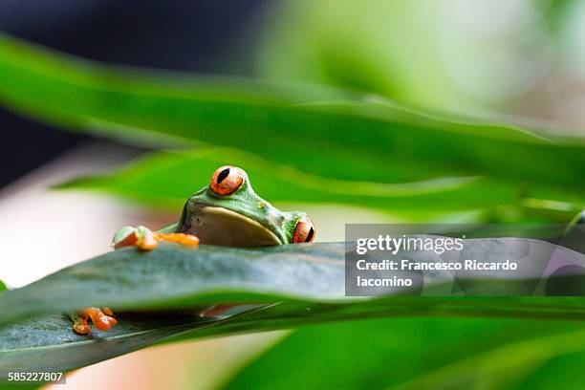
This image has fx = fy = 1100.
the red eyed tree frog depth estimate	17.1 centimetres.
